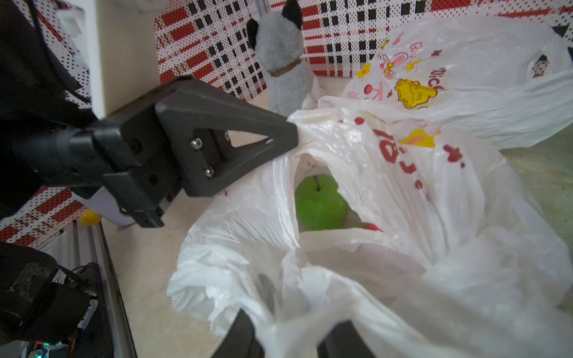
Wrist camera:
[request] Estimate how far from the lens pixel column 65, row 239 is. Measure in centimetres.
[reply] 46.1
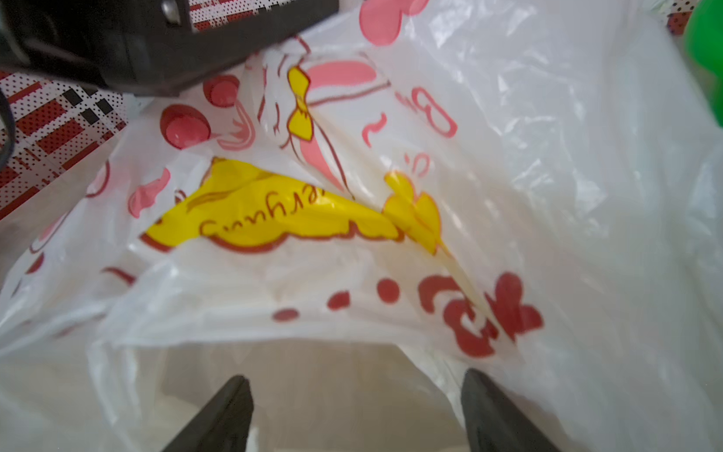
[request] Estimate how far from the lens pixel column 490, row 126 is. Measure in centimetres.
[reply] 11.0
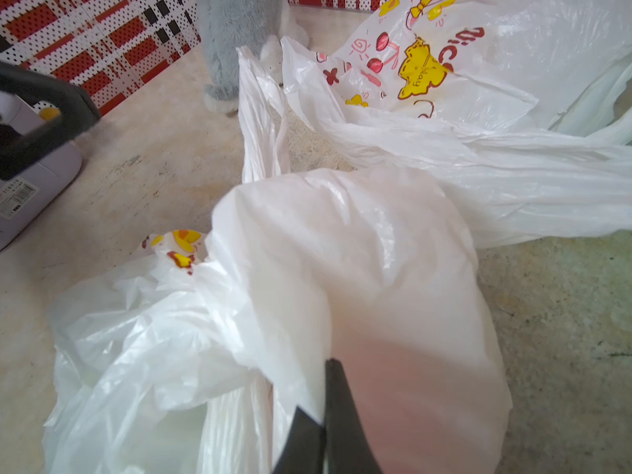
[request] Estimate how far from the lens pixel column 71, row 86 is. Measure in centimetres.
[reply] 12.4
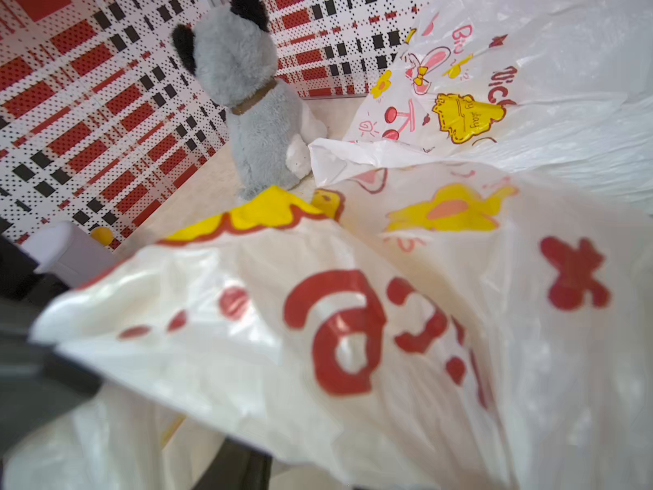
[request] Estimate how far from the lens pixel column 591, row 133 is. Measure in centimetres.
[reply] 18.0
